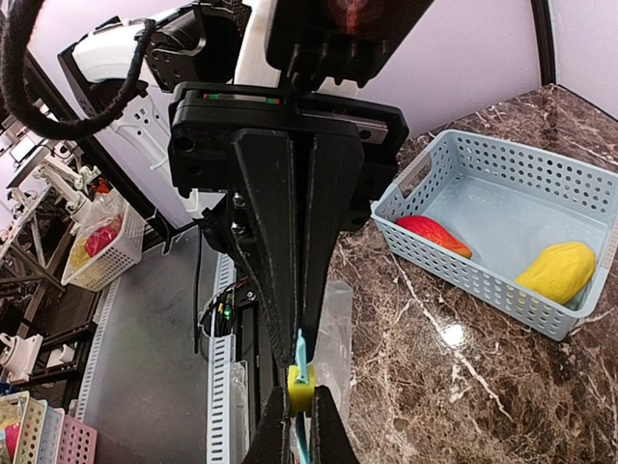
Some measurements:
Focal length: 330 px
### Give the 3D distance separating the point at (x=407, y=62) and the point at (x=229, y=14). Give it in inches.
around 19.8 inches

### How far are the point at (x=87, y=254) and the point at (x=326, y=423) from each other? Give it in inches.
around 32.4 inches

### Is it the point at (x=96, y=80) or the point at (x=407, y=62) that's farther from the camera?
the point at (x=407, y=62)

